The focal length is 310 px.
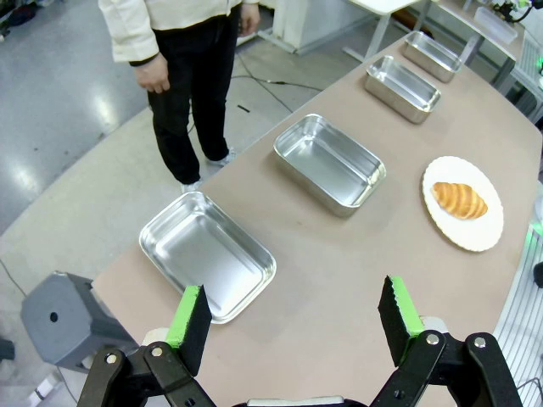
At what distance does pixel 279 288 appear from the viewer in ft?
1.536

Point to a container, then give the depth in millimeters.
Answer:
(207, 253), 479 millimeters

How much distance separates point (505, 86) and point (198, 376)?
7.098ft

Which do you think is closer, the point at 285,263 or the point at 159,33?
the point at 285,263

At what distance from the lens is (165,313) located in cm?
42.9

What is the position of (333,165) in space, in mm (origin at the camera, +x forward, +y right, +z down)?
(579, 109, -103)

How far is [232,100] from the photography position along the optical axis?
71.19 inches

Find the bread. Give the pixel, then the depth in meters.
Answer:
(458, 200), 0.539 meters

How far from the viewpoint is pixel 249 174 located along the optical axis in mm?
549

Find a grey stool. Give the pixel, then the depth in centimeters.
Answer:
[64, 317], 53.3 centimeters

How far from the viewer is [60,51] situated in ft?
6.325

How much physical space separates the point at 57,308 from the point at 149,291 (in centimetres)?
31.8

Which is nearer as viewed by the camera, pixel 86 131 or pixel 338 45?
pixel 86 131

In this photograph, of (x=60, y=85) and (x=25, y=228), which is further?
(x=60, y=85)

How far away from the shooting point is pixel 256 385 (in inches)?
15.73

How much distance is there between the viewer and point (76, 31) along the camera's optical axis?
2.075 meters

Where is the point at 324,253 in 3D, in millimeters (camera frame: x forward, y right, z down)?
(501, 78, 58)

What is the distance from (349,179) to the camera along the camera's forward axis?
22.45 inches

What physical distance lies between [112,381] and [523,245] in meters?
0.800

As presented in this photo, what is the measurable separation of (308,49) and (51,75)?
2071 millimetres
